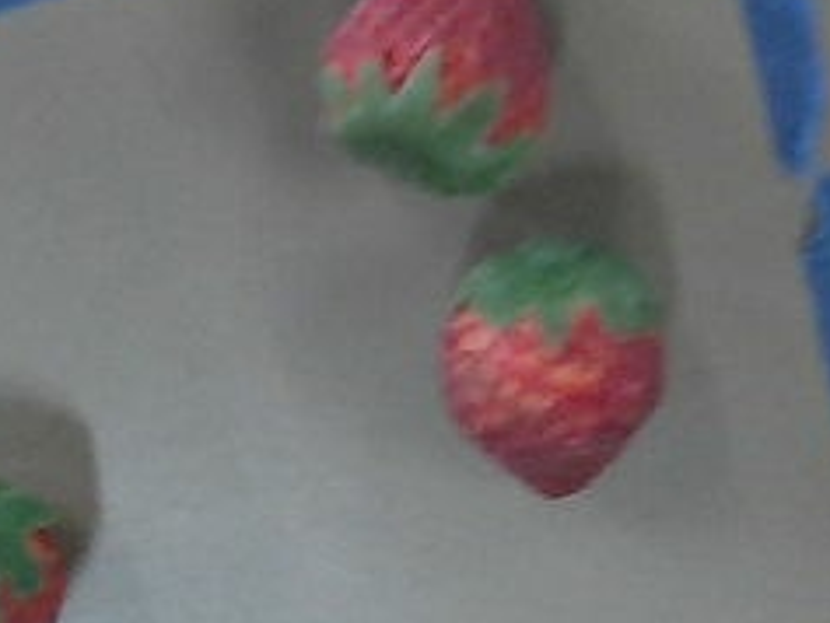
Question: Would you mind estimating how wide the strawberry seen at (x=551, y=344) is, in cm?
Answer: 3.0 centimetres.

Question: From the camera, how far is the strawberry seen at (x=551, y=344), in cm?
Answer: 21.7 centimetres.

